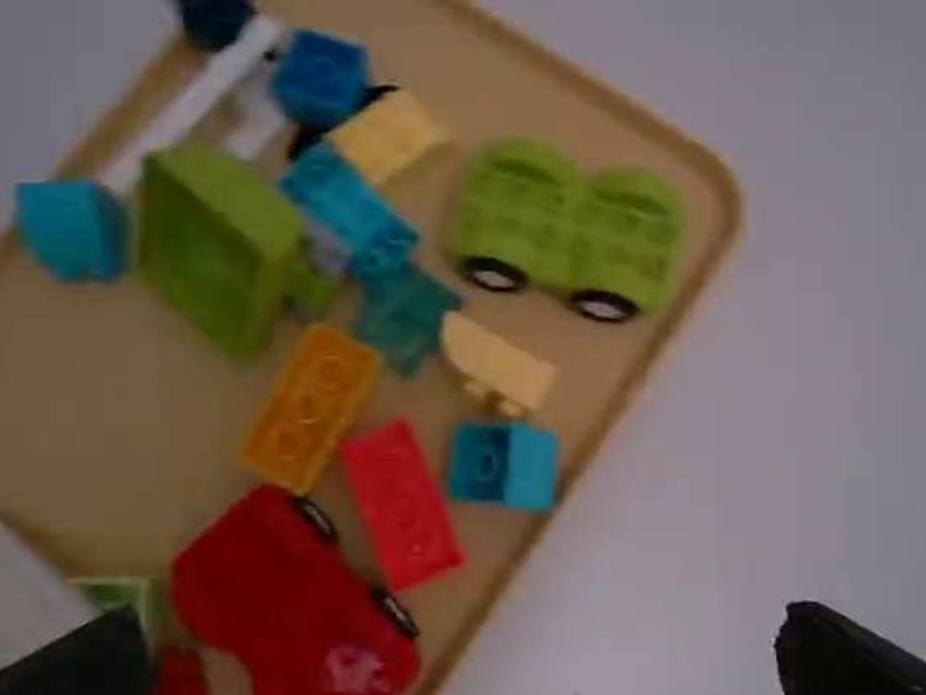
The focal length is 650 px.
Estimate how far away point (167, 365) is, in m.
0.283
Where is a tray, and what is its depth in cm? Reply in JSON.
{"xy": [15, 400], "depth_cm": 28.0}
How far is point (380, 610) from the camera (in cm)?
24.4
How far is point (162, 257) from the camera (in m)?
0.256
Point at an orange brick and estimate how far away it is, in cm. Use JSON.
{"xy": [312, 407], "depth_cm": 26.1}
